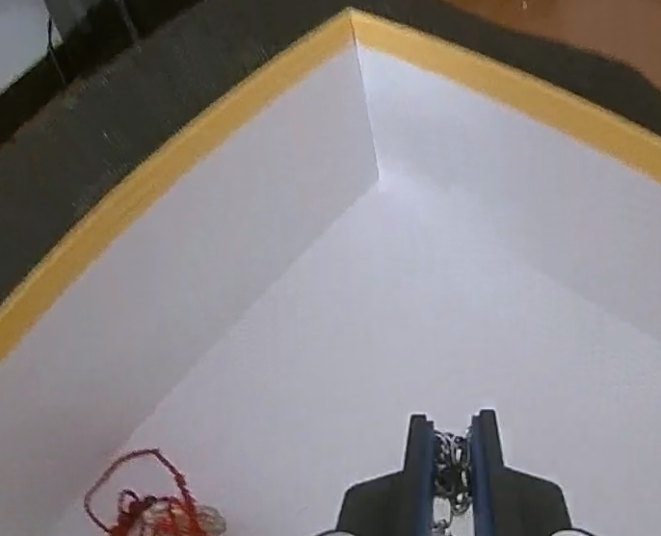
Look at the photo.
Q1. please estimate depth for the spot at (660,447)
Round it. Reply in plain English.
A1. The spot at (660,447) appears at a camera distance of 8 inches.

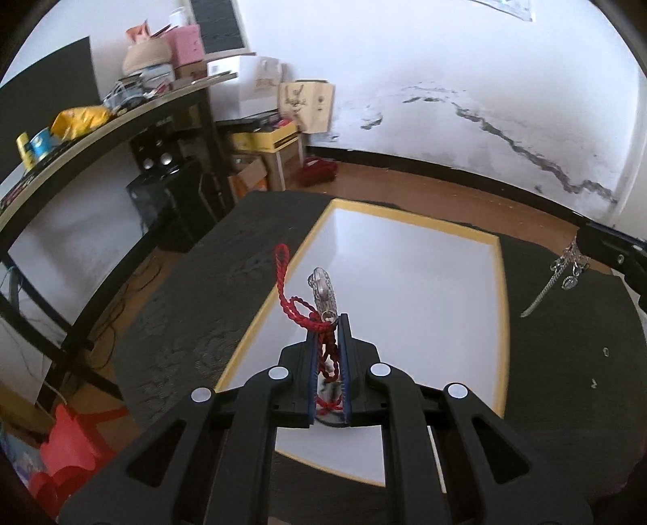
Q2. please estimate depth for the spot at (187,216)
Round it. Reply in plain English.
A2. The spot at (187,216) appears at a camera distance of 37 inches.

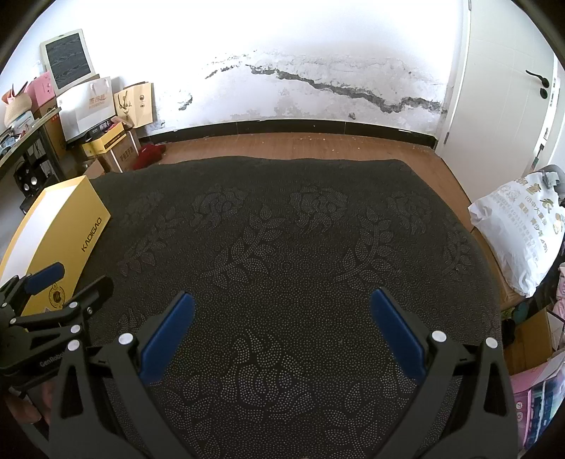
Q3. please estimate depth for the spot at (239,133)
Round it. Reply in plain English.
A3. The spot at (239,133) appears at a camera distance of 59 inches.

